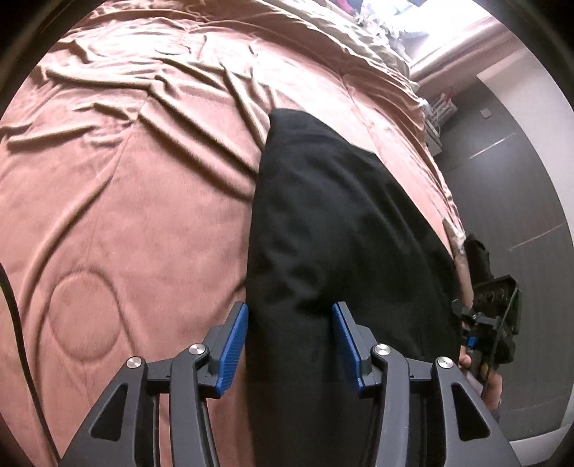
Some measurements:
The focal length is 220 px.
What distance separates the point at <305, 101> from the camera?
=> roughly 27.6 cm
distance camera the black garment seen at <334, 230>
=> roughly 13.1 cm
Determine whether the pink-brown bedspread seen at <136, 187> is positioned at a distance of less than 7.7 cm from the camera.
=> no
